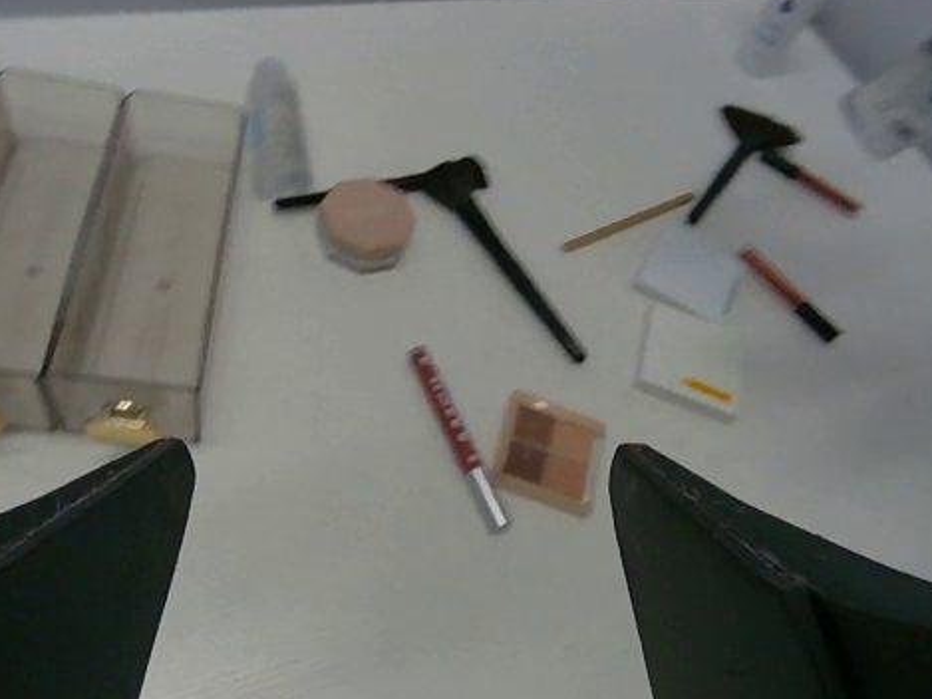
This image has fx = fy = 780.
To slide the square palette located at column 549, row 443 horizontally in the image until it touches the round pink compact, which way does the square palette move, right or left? Left.
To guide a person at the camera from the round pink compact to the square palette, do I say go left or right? Right.
